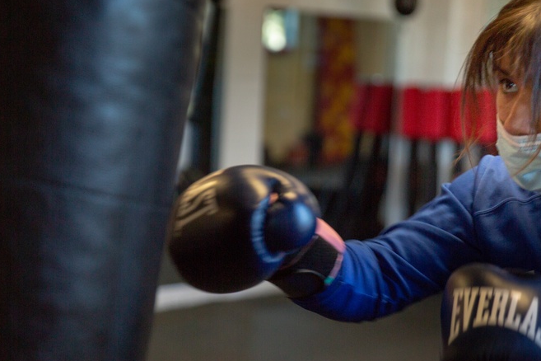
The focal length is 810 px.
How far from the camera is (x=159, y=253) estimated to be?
1187mm

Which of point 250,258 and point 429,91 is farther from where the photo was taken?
point 429,91

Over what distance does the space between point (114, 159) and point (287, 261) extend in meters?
0.28

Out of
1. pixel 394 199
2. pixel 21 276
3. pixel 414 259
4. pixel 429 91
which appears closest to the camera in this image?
pixel 21 276

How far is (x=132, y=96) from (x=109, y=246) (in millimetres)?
201

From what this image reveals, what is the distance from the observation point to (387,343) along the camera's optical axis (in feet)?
12.5

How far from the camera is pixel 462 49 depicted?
4.99 m

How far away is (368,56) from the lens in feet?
16.1

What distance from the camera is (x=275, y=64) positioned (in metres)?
4.60

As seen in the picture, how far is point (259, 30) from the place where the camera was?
14.7 feet

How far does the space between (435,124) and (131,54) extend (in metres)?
3.46

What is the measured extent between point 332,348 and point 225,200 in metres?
2.77

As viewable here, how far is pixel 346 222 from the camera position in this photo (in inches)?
193

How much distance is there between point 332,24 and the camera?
474 cm

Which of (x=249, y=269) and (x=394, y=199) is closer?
(x=249, y=269)

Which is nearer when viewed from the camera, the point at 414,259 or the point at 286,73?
the point at 414,259

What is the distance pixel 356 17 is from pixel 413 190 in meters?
1.09

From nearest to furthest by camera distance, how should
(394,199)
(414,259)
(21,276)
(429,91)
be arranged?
1. (21,276)
2. (414,259)
3. (429,91)
4. (394,199)

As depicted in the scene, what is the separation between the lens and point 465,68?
1177 mm

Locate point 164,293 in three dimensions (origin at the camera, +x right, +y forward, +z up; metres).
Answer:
(-0.57, 4.37, -0.60)

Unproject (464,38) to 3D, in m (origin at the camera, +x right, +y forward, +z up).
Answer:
(1.20, 4.96, 0.88)

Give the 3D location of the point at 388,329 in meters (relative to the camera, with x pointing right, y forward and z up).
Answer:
(0.60, 4.06, -0.75)

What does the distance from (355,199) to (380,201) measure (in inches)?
7.1
